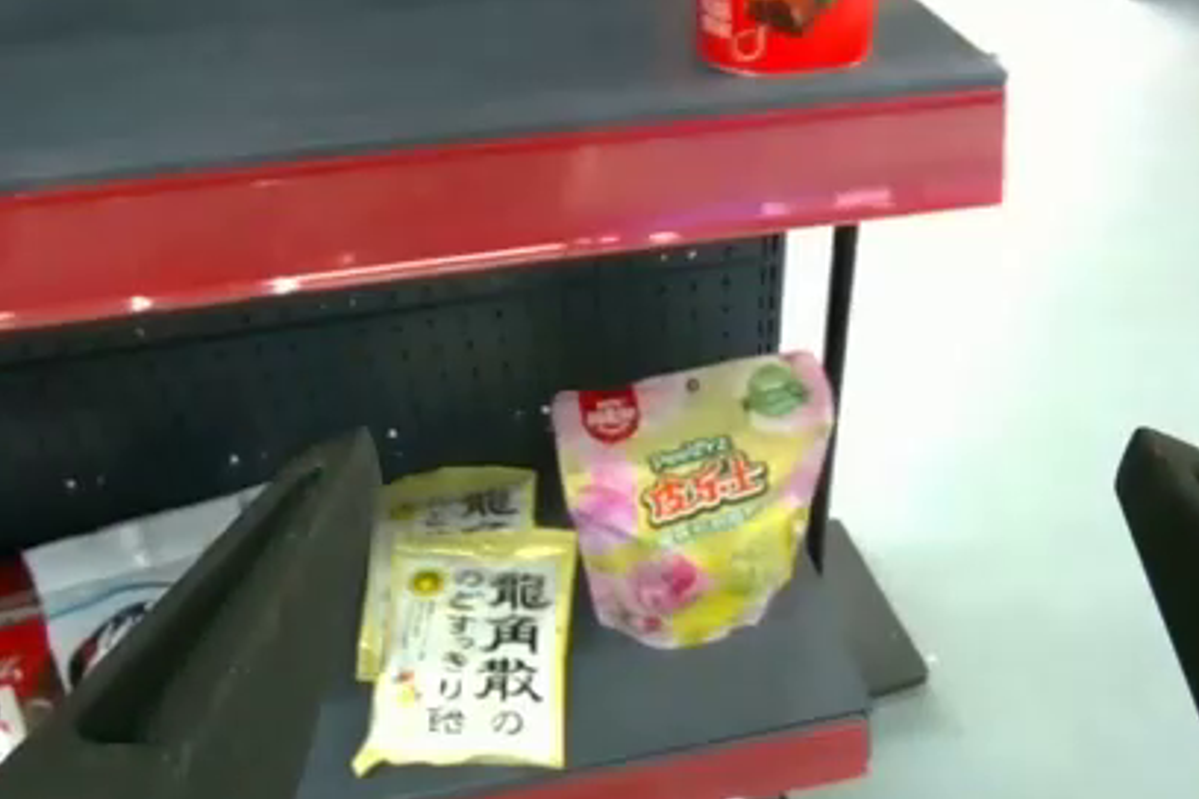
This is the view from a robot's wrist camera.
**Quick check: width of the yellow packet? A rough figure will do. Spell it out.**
One hundred nineteen millimetres

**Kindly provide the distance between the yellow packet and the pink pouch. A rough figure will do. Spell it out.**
One hundred eighty-three millimetres

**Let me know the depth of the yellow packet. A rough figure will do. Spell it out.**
Six hundred fifty-one millimetres

